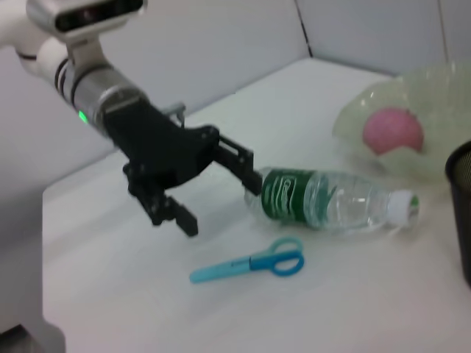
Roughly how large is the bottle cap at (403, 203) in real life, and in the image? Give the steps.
True size ≈ 3.2 cm
Edges: (403, 190), (403, 226)
Size in the image = 226 − 190 = 36 px
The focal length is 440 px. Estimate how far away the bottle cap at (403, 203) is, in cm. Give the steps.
Distance from the camera = focal length × true size ÷ size in the image = 440 × 3.2 ÷ 36 = 39.1 cm
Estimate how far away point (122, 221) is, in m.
0.63
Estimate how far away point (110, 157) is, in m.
0.85
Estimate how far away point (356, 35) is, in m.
0.76
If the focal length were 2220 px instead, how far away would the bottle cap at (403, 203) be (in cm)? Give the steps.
Distance from the camera = focal length × true size ÷ size in the image = 2220 × 3.2 ÷ 36 = 197.3 cm
